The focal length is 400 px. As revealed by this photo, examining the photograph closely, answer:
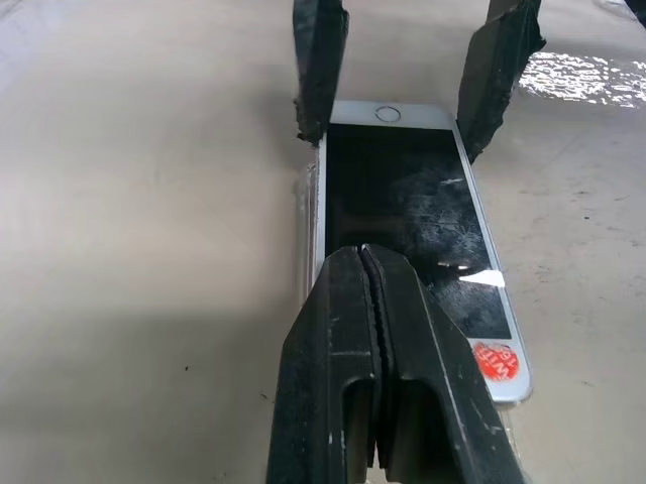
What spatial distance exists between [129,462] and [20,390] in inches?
1.43

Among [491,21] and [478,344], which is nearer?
[478,344]

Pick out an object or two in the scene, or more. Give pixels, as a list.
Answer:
- clear plastic phone case [304, 217]

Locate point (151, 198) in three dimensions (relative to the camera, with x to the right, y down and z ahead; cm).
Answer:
(-6.2, -1.6, 14.3)

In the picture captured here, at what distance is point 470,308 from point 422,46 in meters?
0.169

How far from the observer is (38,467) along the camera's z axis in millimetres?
93

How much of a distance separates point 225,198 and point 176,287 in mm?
38

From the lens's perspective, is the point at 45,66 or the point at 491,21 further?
the point at 45,66

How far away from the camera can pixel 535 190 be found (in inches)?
6.15

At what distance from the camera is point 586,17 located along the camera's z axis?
0.847 feet

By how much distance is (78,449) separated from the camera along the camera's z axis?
0.314ft

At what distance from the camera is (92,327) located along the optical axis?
11.4cm

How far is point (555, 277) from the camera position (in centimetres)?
13.2

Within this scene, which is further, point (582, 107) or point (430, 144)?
point (582, 107)

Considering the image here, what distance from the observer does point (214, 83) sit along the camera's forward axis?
0.183 meters

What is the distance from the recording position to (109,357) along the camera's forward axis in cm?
10.9

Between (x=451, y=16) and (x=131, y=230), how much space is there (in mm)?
229

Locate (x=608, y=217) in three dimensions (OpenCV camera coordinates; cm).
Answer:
(10.7, -0.9, 14.8)
